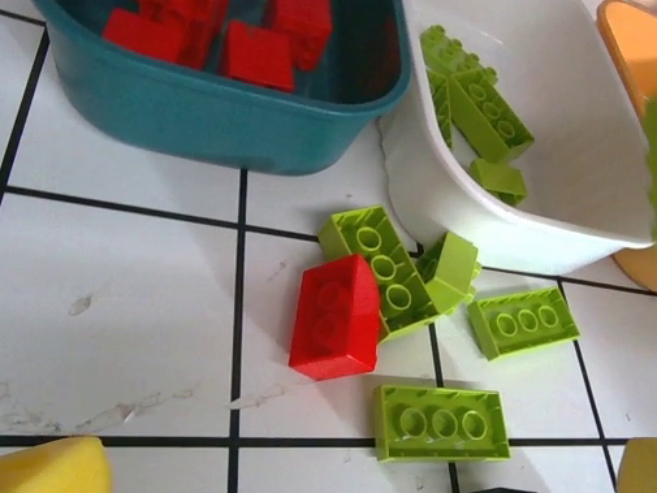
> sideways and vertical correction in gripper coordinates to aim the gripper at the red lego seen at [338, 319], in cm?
It's 0.9 cm left and 3.8 cm down in the gripper's frame.
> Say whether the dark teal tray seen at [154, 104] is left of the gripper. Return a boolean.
True
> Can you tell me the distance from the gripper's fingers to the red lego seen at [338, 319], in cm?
About 12.0 cm.
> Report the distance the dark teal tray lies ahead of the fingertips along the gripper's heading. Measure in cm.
14.6 cm in the pointing direction.
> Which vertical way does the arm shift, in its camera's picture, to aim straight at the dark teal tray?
It's up.
